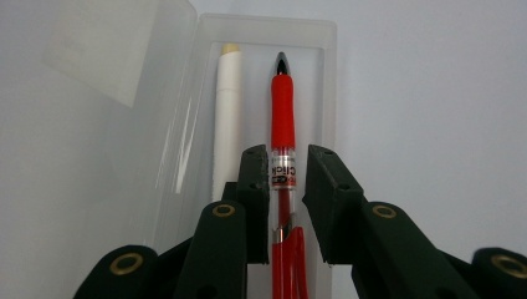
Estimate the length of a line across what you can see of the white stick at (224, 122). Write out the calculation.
Real size ≈ 1.2 cm
Edge pixels: (215, 122), (240, 123)
Size in the image = √((240 − 215)² + (123 − 122)²) = 25 px
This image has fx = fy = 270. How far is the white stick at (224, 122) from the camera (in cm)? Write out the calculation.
Depth = focal length × real size / size in the image = 270 × 1.2 / 25 = 13.0 cm
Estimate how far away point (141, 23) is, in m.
0.114
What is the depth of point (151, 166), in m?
0.139
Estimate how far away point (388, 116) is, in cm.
14.4
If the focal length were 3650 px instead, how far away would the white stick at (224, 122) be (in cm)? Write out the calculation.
Depth = focal length × real size / size in the image = 3650 × 1.2 / 25 = 175.2 cm
